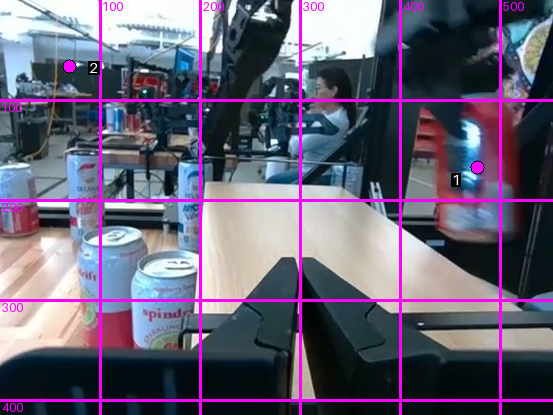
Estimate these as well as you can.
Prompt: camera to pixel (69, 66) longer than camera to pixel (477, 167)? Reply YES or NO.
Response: YES

